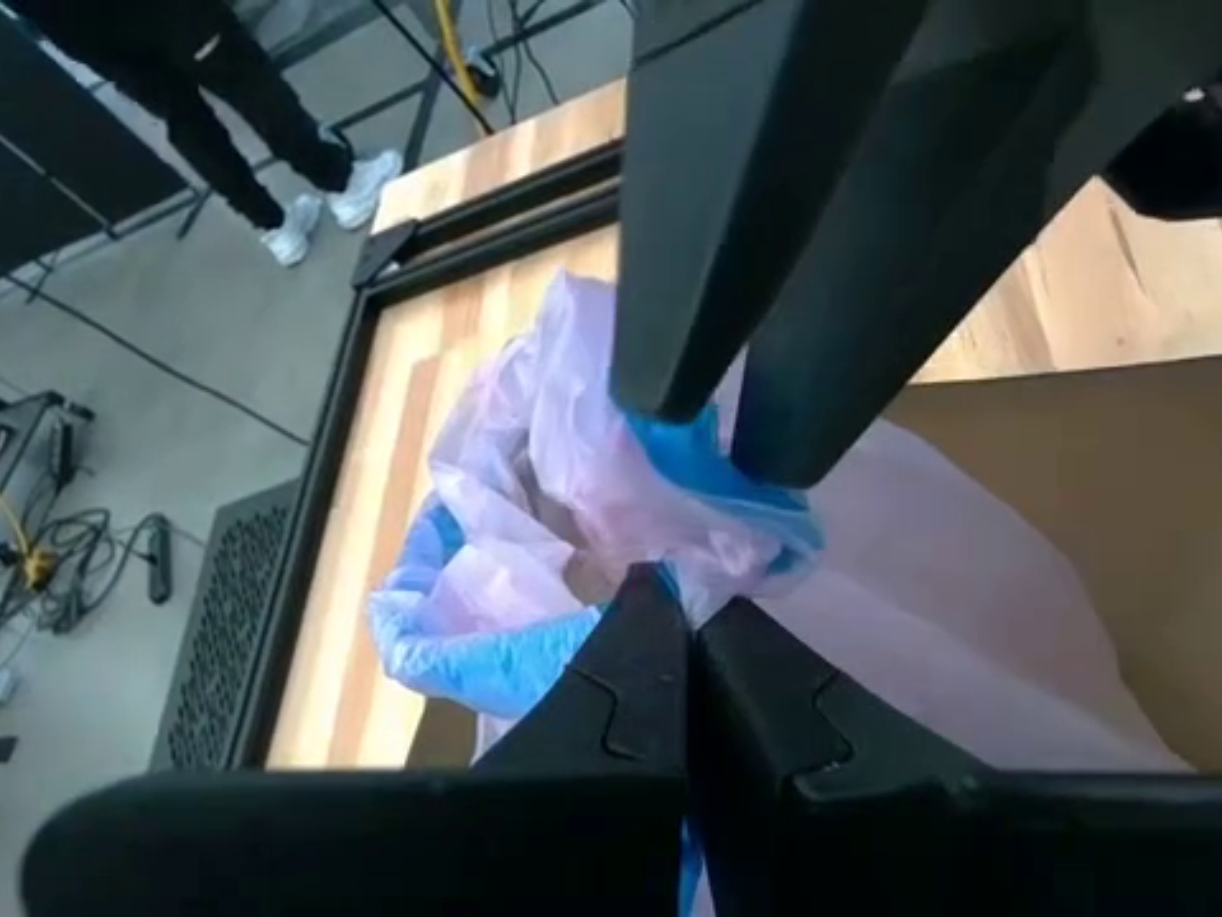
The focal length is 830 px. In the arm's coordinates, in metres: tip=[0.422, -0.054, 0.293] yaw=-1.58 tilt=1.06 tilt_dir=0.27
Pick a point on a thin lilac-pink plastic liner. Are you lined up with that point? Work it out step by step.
Thin lilac-pink plastic liner: at (553, 485)
Where the gripper would land if lowered straight down: (973, 913)
Error right in the image ≈ -0.017 m
Error up in the image ≈ 0.020 m
Image right, in the arm's axes = (cos(yaw), sin(yaw)) = (cos(-1.58), sin(-1.58)) = (-0.009, -1.000)
Image up, in the arm's axes = (-sin(yaw), cos(yaw)) = (1.000, -0.009)
Move = error right · image right + error up · image up = -0.017 · (-0.009, -1.000) + 0.020 · (1.000, -0.009) = (0.020, 0.017) m
Target = tip + move = (0.422, -0.054) + (0.020, 0.017) = (0.442, -0.037) m
Distance to move = √(0.020² + 0.017²) = 0.026 m
Lined up (within 0.02 m)? 0.026 ≥ 0.02, so no
